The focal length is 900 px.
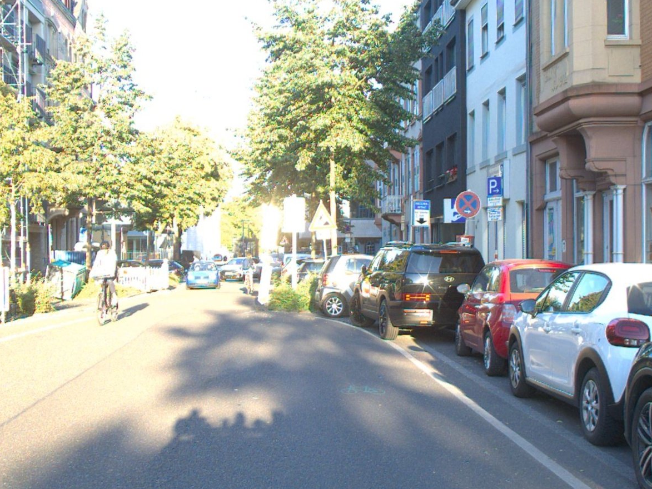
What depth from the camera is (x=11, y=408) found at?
29.9ft

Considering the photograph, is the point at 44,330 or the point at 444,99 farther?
the point at 444,99

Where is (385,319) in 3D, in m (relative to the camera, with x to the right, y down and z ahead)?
(1.10, 1.33, 16.75)

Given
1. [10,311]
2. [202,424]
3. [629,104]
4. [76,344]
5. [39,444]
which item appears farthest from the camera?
[10,311]

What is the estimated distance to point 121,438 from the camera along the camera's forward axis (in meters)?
7.60

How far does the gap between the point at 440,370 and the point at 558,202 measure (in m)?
12.2

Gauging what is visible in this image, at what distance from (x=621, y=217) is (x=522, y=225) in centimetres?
867

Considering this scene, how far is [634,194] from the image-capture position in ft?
58.2

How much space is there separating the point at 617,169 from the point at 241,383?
9828 mm

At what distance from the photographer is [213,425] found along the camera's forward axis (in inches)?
322

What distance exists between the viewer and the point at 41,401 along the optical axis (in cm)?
948

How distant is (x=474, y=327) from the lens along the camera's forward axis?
1310 cm

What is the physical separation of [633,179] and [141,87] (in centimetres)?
2494

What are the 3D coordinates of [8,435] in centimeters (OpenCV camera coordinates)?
(-273, 157, 763)

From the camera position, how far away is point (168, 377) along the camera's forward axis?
448 inches

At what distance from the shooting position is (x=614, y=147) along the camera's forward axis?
17.7m

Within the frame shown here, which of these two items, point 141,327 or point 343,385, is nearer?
point 343,385

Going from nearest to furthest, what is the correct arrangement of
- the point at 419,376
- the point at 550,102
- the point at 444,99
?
the point at 419,376 < the point at 550,102 < the point at 444,99

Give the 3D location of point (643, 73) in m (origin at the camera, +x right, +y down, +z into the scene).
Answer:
(6.01, -3.09, 17.20)

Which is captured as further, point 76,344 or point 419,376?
point 76,344

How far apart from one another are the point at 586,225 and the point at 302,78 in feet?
32.8

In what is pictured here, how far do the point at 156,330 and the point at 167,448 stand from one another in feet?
37.3

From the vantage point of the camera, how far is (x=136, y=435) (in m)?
7.76
